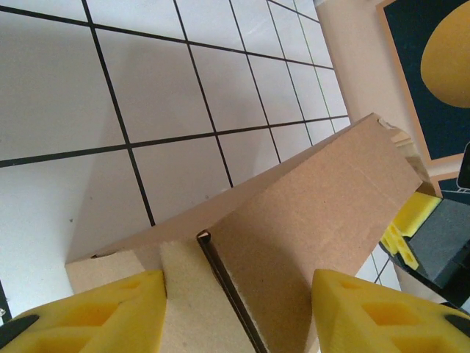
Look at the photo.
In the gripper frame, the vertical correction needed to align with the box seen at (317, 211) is 0.012 metres up.
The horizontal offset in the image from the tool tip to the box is 0.030 metres right.
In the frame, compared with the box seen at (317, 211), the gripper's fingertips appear lower.
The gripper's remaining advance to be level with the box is 0.024 metres.
